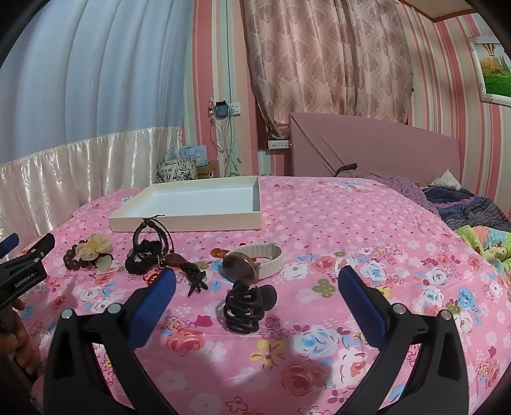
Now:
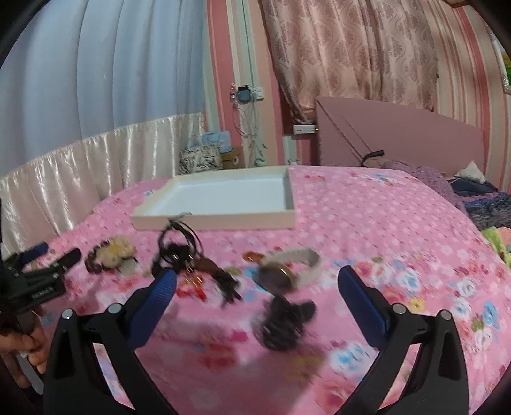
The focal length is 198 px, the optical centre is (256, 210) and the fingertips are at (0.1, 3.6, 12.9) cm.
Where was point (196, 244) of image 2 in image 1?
[168, 242]
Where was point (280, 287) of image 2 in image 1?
[244, 278]
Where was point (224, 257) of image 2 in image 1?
[193, 254]
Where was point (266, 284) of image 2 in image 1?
[231, 276]
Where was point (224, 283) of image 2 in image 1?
[192, 275]
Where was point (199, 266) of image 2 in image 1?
[170, 261]
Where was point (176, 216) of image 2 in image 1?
[150, 217]
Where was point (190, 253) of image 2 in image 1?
[162, 250]
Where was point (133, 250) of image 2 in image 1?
[110, 248]
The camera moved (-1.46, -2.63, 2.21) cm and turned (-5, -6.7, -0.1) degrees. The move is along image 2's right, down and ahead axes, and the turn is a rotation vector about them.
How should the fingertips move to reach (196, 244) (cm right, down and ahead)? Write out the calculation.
In image 1: (168, 242)
Lens distortion: small
Without the rotation = (168, 242) rotated by (5, 6.7, 0.1) degrees = (195, 223)
Shift in y = 223 - 244 = -21 px
Pixels from centre = 223 - 210 = 13 px
Depth = (focal length * move down - pixels from centre * move ahead) / shift = (198 * (-2.63) - 13 * 2.21) / (-21) = (-520.74 - 28.73) / (-21) = -549.47 / (-21) = 26.2 cm
Right of the camera ≈ -8.3 cm
Down from the camera ≈ 4.8 cm
Offset = (right, down, depth) - fingertips = (-8.3, 4.8, 26.2) - (0.1, 3.6, 12.9) = (-8.4, 1.2, 13.3) cm
If I closed now, would that point be between the fingertips? no
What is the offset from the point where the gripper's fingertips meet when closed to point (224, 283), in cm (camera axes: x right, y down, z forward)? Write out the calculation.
In image 1: (192, 275)
Lens distortion: small
Without the rotation = (192, 275) rotated by (5, 6.7, 0.1) degrees = (218, 255)
Shift in y = 255 - 283 = -28 px
Pixels from centre = 255 - 210 = 45 px
Depth = (focal length * move down - pixels from centre * move ahead) / shift = (198 * (-2.63) - 45 * 2.21) / (-28) = (-520.74 - 99.45) / (-28) = -620.19 / (-28) = 22.1 cm
Right of the camera ≈ -3.8 cm
Down from the camera ≈ 8.7 cm
Offset = (right, down, depth) - fingertips = (-3.8, 8.7, 22.1) - (0.1, 3.6, 12.9) = (-3.9, 5.1, 9.2) cm
If I closed now, would that point be between the fingertips? no
